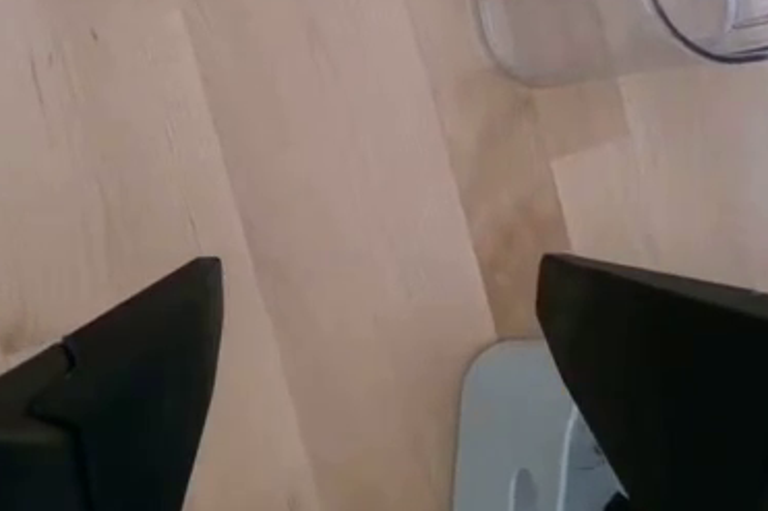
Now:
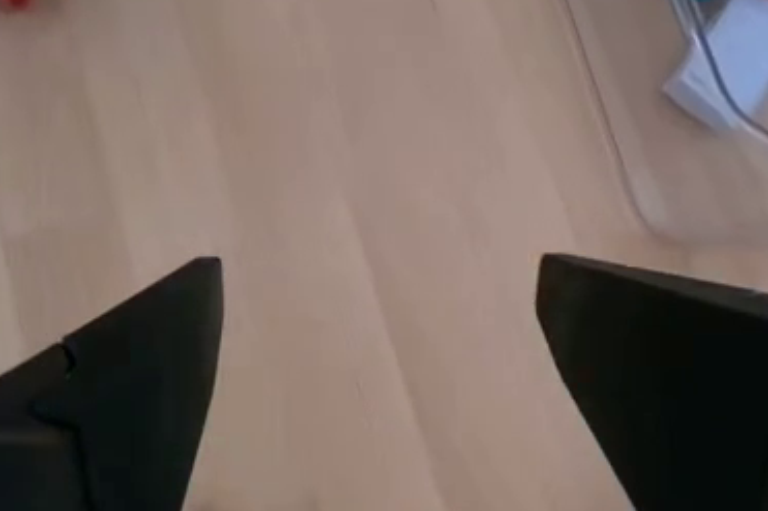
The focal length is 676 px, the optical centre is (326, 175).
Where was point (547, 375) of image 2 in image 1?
[385, 202]
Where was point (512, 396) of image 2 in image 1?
[349, 222]
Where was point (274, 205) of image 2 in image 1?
[96, 10]
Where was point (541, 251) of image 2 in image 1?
[388, 77]
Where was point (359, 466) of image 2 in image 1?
hidden
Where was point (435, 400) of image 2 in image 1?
[270, 225]
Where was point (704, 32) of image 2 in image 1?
out of view
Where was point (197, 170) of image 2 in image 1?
out of view
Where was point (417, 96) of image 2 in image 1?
out of view
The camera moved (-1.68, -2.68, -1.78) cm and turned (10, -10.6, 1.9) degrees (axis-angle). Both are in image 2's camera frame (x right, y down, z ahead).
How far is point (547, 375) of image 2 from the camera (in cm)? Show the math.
Same point in image 1: (385, 202)
Lens distortion: small
Without the rotation = (385, 202) rotated by (-10, 10.6, -1.9) degrees = (521, 321)
Parallax in y = 321 - 375 = -54 px
Pixels from centre = 321 - 175 = 146 px
Depth = (focal length * move down - pixels from centre * move ahead) / parallax = (676 * (-2.68) - 146 * (-1.78)) / (-54) = (-1811.68 - (-259.88)) / (-54) = -1551.8 / (-54) = 28.7 cm
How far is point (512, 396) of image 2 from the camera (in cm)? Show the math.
Same point in image 1: (349, 222)
Lens distortion: small
Without the rotation = (349, 222) rotated by (-10, 10.6, -1.9) degrees = (483, 343)
Parallax in y = 343 - 396 = -53 px
Pixels from centre = 343 - 175 = 168 px
Depth = (focal length * move down - pixels from centre * move ahead) / parallax = (676 * (-2.68) - 168 * (-1.78)) / (-53) = (-1811.68 - (-299.04)) / (-53) = -1512.64 / (-53) = 28.5 cm
